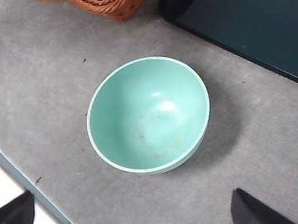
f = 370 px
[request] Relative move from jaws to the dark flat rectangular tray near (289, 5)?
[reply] Right 17.1 centimetres, up 3.7 centimetres and forward 31.3 centimetres
